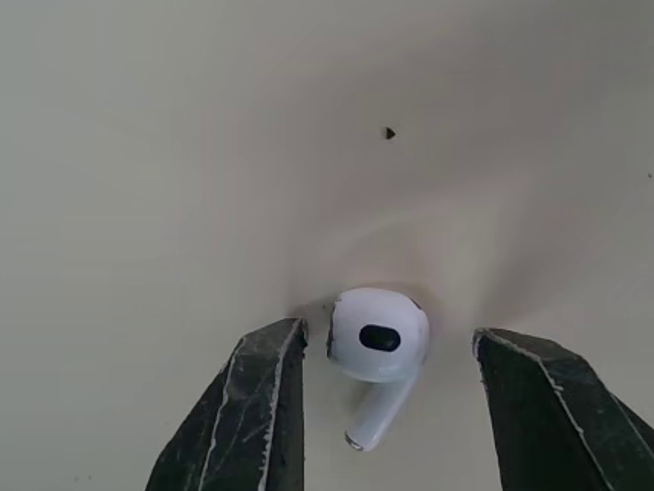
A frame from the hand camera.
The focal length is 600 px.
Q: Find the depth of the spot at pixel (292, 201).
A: 10.0 centimetres
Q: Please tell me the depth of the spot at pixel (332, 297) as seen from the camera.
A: 10.5 centimetres
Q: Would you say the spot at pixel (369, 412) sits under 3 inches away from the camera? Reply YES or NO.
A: NO
